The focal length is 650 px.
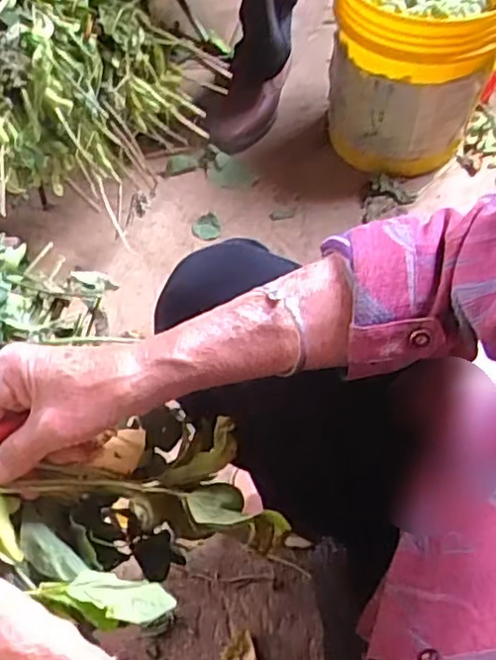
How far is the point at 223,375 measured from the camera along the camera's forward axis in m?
0.387

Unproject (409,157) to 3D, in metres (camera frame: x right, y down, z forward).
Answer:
(0.238, -0.254, 1.041)

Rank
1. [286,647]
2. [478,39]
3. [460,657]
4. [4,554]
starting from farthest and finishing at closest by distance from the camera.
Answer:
[478,39] → [286,647] → [4,554] → [460,657]

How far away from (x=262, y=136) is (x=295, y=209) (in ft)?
0.566

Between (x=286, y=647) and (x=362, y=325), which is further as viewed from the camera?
(x=286, y=647)

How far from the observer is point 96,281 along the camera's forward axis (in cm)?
49.6

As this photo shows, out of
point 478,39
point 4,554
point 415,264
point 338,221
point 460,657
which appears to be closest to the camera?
point 460,657

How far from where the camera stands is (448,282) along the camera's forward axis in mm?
385

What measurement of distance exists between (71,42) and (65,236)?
0.272 meters

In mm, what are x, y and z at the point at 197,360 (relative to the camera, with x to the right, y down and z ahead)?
(-29, 18, 370)

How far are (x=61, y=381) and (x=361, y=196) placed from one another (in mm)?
781

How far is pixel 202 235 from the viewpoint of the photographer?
1.012 metres

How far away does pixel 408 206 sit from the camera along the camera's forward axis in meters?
1.042

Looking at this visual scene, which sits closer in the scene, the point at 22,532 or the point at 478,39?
the point at 22,532

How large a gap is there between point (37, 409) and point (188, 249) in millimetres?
661

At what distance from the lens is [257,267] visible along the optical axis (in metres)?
0.467

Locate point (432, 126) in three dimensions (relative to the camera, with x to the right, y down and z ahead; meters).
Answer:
(0.259, -0.287, 1.002)

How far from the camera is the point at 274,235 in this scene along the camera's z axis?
1.004m

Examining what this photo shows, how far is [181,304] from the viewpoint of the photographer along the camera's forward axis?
0.477 metres

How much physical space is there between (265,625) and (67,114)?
0.630 m

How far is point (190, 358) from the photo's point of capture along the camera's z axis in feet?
1.205

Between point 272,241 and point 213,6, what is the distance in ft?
1.717
